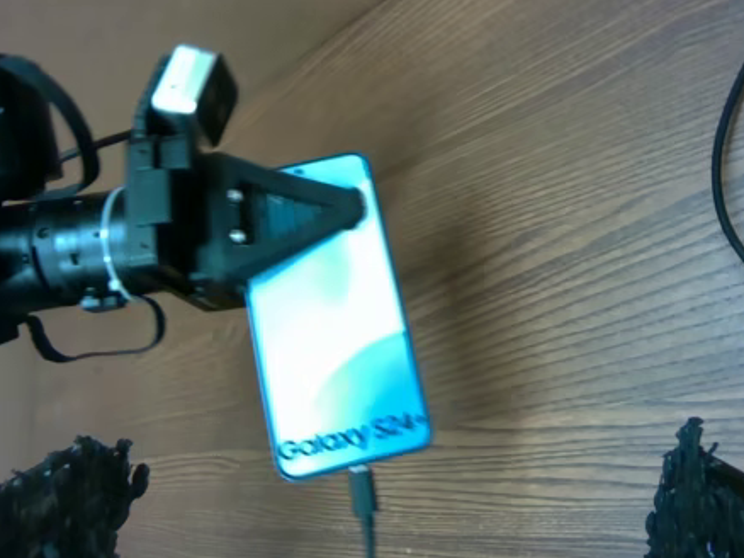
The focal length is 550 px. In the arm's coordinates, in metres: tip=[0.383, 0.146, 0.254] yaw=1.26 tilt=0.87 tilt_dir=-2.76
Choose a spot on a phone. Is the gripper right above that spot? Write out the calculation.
Phone: pixel (340, 383)
Going straight down, the gripper lands at: (689, 412)
Error right in the picture ≈ -0.121 m
Error up in the picture ≈ 0.015 m
Picture right, in the arm's axes = (cos(yaw), sin(yaw)) = (cos(1.26), sin(1.26)) = (0.306, 0.952)
Picture up, in the arm's axes = (-sin(yaw), cos(yaw)) = (-0.952, 0.306)
Move = error right · picture right + error up · picture up = -0.121 · (0.306, 0.952) + 0.015 · (-0.952, 0.306) = (-0.051, -0.111) m
Target = tip + move = (0.383, 0.146) + (-0.051, -0.111) = (0.332, 0.035) m
Length of the move = √((-0.051)² + (-0.111)²) = 0.122 m
Lined up (within 0.02 m)? 0.122 ≥ 0.02, so no
